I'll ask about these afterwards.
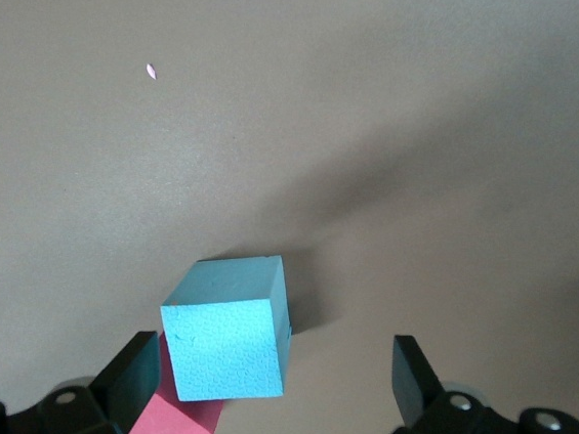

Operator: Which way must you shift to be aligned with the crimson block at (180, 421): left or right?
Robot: left
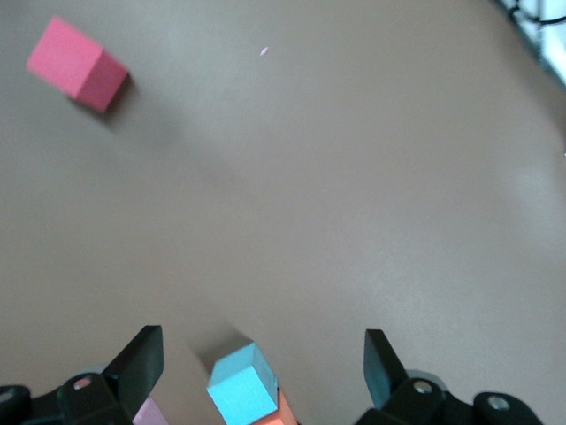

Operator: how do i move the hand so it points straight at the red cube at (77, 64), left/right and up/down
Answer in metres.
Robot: left by 0.207 m; up by 0.203 m
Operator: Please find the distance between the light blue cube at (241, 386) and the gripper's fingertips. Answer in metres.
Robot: about 0.245 m
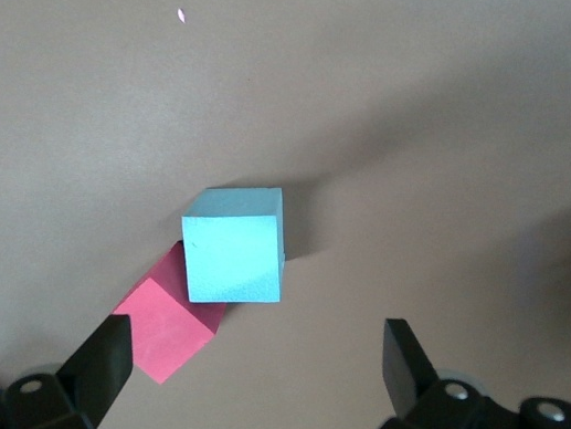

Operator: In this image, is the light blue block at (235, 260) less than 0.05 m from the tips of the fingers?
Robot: no
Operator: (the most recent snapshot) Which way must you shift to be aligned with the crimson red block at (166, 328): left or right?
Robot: left
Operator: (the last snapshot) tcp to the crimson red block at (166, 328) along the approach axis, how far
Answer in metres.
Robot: about 0.118 m
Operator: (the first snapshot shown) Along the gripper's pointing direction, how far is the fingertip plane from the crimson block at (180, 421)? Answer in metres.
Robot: about 0.057 m
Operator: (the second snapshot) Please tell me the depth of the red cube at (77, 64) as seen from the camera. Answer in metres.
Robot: about 0.353 m
